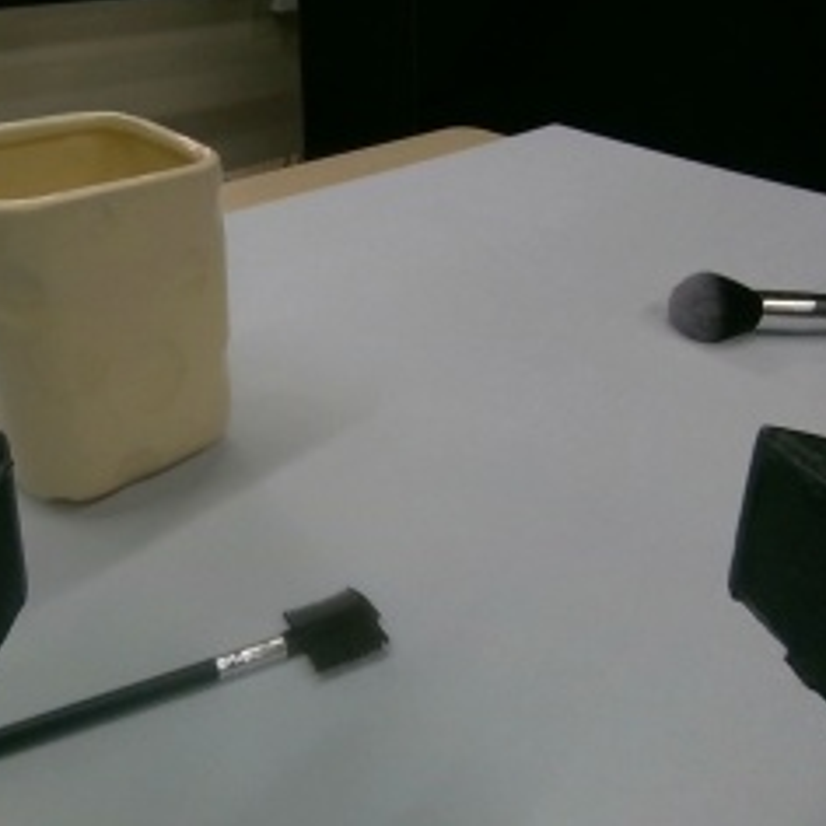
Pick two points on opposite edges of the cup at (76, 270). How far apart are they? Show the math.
Physical size ≈ 13.2 cm
Edges: (51, 115), (113, 488)
Size in the image = √((113 − 51)² + (488 − 115)²) = 378 px
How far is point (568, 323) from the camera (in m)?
0.377
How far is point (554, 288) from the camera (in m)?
0.408
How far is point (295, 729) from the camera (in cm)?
19.6
